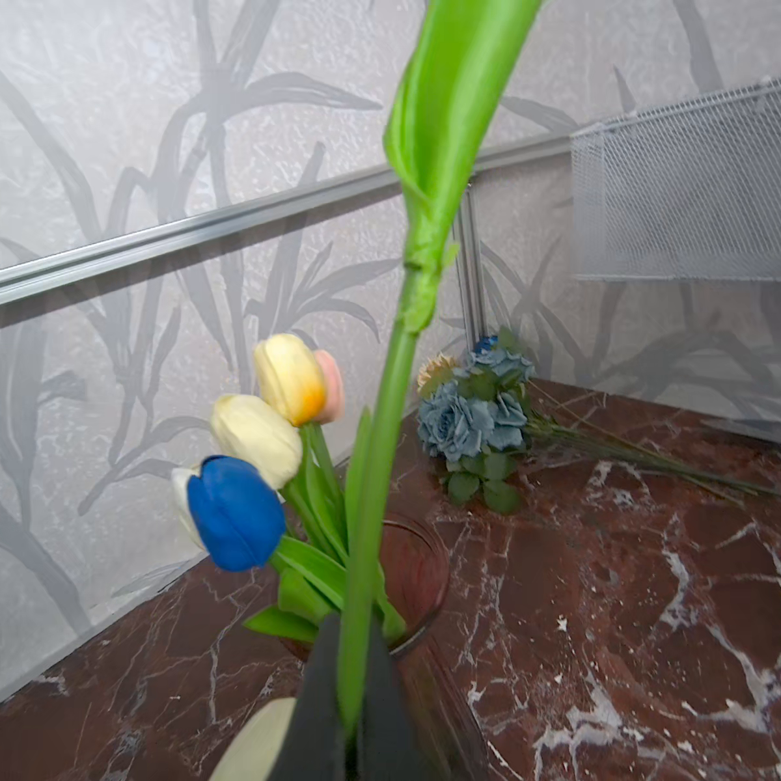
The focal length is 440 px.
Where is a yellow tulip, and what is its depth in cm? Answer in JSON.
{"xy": [287, 369], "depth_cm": 21.5}
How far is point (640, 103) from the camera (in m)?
0.59
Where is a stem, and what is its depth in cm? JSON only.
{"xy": [387, 413], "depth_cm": 6.6}
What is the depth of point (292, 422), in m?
0.22
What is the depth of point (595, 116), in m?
0.63
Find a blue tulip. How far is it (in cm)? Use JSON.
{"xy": [232, 508], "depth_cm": 16.3}
